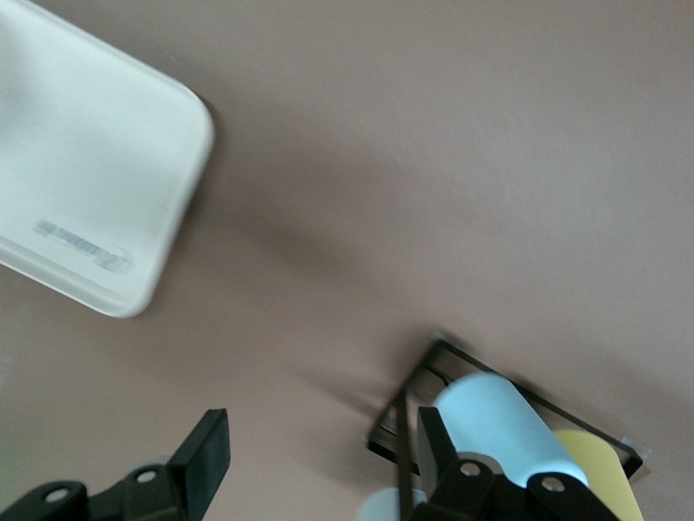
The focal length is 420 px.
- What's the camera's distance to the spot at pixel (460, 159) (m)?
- 0.338 m
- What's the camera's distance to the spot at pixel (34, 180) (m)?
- 0.370 m
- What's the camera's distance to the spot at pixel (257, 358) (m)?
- 0.402 m
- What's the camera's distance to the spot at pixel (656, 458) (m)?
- 0.398 m
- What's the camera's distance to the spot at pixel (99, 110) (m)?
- 0.349 m
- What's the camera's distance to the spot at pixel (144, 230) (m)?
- 0.375 m
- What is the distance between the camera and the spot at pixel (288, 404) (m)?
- 0.413 m
